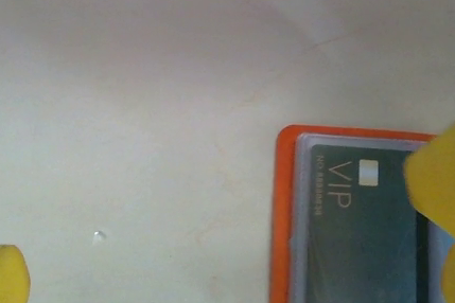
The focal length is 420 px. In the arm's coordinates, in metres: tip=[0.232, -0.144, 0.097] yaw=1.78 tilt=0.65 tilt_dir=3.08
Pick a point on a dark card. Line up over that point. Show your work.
Dark card: at (365, 265)
Going straight down, the gripper lands at: (195, 228)
Gap right in the picture: about 0.071 m
Gap up in the picture: about -0.016 m
Picture right, in the arm's axes = (cos(yaw), sin(yaw)) = (cos(1.78), sin(1.78)) = (-0.208, 0.978)
Picture up, in the arm's axes = (-sin(yaw), cos(yaw)) = (-0.978, -0.208)
Move = gap right * picture right + gap up * picture up = 0.071 * (-0.208, 0.978) + (-0.016) * (-0.978, -0.208) = (0.001, 0.073) m
Target = tip + move = (0.232, -0.144) + (0.001, 0.073) = (0.233, -0.071) m
Distance to move = sqrt(0.001^2 + 0.073^2) = 0.073 m
Lined up to begin with (within 0.02 m)? 0.073 >= 0.02, so no
